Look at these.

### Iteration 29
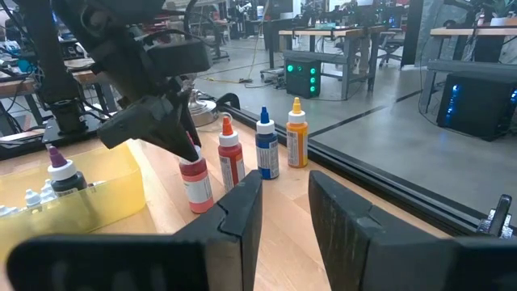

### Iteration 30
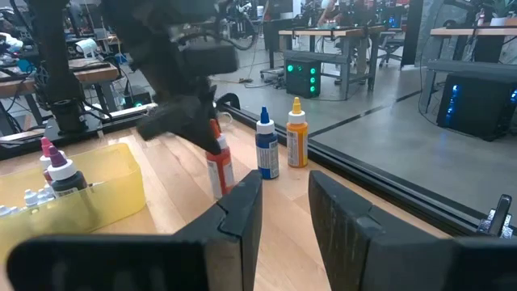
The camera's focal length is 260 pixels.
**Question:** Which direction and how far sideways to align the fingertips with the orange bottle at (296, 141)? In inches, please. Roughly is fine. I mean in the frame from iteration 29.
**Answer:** 2 inches right

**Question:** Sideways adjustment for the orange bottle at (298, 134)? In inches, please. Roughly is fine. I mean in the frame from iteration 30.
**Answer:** 2 inches right

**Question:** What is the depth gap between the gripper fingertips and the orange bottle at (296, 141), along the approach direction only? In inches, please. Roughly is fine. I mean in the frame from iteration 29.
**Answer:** 13 inches

